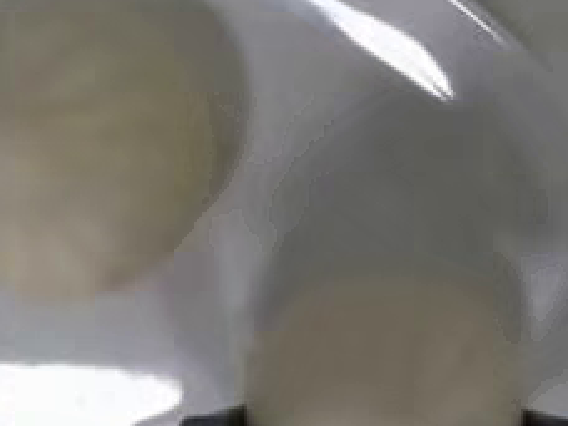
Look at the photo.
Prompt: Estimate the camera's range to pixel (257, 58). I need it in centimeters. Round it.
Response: Estimated at 23 centimeters.

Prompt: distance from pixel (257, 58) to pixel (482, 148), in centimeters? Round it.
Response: Best guess: 7 centimeters.

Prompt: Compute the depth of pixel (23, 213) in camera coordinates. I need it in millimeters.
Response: Approximately 199 millimeters.

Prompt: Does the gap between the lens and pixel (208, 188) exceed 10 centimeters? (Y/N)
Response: Y

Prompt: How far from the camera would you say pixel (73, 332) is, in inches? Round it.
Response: I'd say 9 inches.

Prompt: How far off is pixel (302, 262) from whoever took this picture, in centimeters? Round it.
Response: Around 24 centimeters.

